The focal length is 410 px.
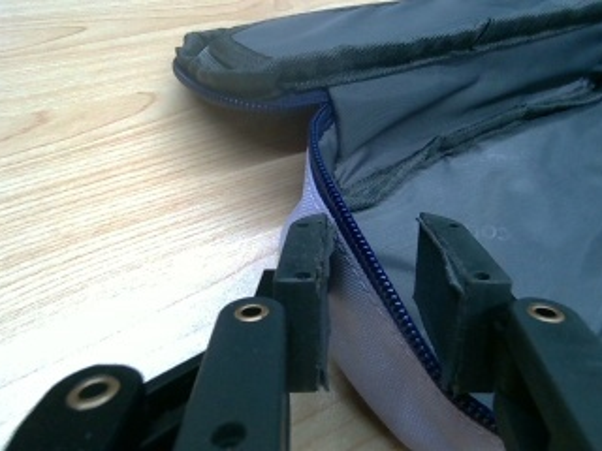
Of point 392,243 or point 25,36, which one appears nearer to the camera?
point 392,243

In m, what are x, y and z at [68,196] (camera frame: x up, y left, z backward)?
(0.010, 0.082, -0.151)

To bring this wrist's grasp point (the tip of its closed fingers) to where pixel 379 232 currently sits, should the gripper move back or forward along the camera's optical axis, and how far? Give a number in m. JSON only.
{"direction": "forward", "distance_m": 0.021}

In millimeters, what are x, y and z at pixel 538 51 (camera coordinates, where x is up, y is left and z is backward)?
(72, -98, -160)

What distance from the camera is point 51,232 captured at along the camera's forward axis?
0.468 ft

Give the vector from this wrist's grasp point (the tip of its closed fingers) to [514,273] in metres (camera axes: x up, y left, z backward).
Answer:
(-0.008, -0.049, -0.013)

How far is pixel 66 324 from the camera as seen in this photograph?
0.410 ft

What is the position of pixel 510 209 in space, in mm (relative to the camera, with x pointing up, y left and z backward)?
(6, -79, -148)

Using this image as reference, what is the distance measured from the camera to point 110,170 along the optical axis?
6.29 inches

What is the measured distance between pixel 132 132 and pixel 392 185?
0.11 m

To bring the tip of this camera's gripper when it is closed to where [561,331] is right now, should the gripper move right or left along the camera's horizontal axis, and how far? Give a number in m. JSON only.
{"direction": "right", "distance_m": 0.022}

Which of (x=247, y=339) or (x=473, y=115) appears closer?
(x=247, y=339)

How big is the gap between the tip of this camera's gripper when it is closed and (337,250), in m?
0.03

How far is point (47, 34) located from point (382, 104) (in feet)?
0.56

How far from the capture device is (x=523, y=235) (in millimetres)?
138

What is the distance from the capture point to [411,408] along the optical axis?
0.08 meters

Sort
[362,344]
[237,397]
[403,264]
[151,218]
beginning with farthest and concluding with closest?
[151,218] > [403,264] > [362,344] > [237,397]

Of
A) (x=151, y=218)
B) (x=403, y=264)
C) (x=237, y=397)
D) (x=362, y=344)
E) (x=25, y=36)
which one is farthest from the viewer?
(x=25, y=36)

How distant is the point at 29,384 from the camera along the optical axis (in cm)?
11.5

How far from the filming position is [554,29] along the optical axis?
0.516ft

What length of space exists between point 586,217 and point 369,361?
0.385ft

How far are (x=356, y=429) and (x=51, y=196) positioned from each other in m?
0.13

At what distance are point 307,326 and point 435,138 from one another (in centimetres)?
11.6

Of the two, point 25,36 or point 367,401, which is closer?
point 367,401

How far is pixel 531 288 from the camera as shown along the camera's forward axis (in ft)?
0.40

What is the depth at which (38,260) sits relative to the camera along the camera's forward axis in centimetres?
13.6

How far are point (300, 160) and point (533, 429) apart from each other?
0.13 m
